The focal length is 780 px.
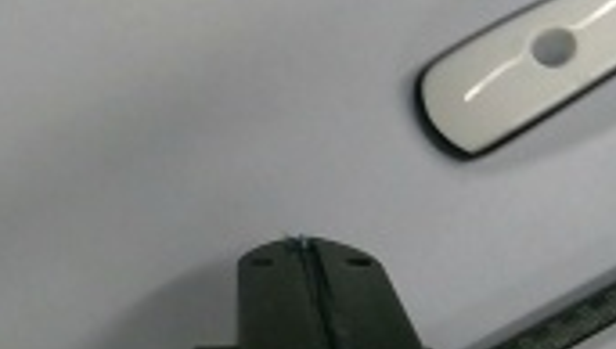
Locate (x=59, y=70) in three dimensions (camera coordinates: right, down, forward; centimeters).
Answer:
(-4.1, -1.7, 12.9)

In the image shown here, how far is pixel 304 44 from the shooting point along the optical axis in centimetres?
13.4

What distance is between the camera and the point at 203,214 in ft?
0.40

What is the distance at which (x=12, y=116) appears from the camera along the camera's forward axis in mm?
125

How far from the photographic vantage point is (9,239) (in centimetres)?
11.7

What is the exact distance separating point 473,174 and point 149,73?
0.181 ft

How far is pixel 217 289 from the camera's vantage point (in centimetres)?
11.7

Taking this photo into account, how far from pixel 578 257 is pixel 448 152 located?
2.6 centimetres

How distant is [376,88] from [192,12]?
34mm

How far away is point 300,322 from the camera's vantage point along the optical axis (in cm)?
8.3

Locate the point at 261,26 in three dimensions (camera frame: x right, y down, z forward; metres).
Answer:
(-0.008, -0.025, 0.135)

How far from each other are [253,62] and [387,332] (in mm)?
65

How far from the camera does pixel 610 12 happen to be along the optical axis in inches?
4.92

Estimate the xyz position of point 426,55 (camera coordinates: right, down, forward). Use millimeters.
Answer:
(19, -19, 136)

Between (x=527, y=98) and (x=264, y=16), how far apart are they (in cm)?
4.5

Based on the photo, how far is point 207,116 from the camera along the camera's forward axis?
12.8cm

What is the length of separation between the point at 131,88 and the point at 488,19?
61mm

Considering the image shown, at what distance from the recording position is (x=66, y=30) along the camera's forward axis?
13.2cm
